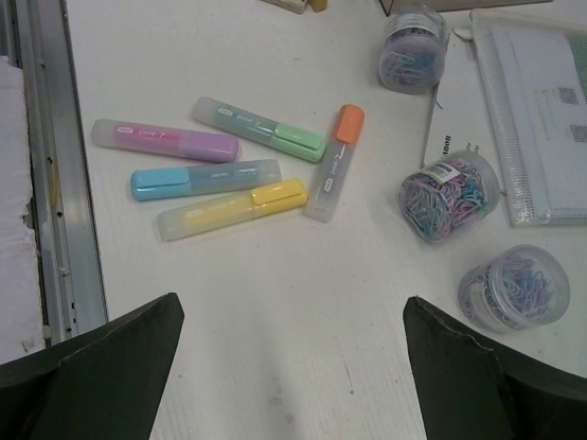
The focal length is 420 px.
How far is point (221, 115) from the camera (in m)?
0.355
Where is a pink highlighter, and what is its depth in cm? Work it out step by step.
Location: (211, 147)
Edges: (92, 131), (237, 150)
Apparent size = sqrt((237 - 92)**2 + (150 - 131)**2) = 146 px
True size ~ 11.9 cm
Depth = focal length * true size / apparent size = 420 * 11.9 / 146 = 34.2 cm
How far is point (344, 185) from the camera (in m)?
0.362
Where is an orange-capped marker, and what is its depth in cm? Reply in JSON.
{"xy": [322, 204], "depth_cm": 33.7}
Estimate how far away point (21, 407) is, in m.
0.069
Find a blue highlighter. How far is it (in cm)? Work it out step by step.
Location: (188, 180)
Edges: (130, 186), (280, 173)
Apparent size = sqrt((280 - 130)**2 + (186 - 173)**2) = 151 px
True size ~ 11.8 cm
Depth = focal length * true size / apparent size = 420 * 11.8 / 151 = 32.8 cm
